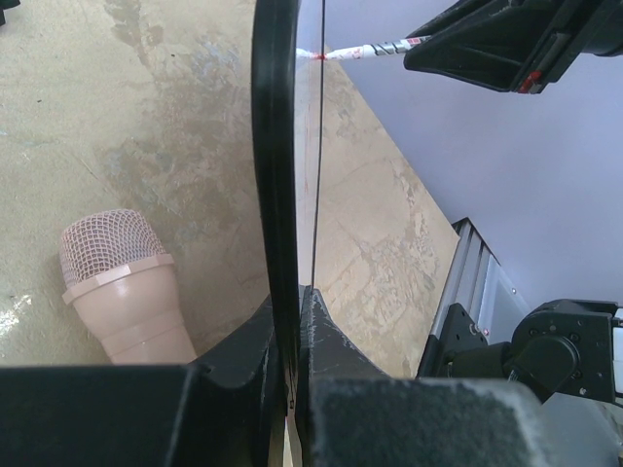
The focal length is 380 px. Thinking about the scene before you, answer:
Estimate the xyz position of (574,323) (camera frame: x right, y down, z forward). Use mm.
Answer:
(192, 65, 280)

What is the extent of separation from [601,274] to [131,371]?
67.1 cm

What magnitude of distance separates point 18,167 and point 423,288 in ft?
1.224

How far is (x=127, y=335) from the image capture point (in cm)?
16.5

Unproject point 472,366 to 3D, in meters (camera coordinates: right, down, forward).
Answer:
(0.143, 0.120, 0.347)

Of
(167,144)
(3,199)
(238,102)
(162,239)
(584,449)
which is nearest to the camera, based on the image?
(3,199)

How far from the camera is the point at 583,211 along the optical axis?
0.518 m

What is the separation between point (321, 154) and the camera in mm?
394

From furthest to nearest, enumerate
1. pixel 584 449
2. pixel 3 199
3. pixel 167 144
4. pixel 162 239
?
pixel 584 449 > pixel 167 144 > pixel 162 239 > pixel 3 199

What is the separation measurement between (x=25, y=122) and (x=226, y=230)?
12.8 cm

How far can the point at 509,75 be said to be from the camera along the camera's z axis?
271mm

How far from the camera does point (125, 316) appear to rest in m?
0.163

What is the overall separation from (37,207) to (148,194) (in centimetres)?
6.0

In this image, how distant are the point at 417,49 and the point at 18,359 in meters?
0.296

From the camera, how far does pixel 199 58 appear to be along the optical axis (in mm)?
323

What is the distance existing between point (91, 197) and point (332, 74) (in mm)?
364

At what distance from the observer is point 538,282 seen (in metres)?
0.598

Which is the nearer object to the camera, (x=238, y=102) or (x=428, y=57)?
(x=428, y=57)

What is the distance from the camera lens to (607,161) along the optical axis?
1.568 feet

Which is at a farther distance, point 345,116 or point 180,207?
point 345,116

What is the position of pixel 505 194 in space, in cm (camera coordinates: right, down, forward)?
(27.5, -6.2, 55.2)

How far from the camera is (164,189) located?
0.248 m

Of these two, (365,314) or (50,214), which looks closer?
(50,214)
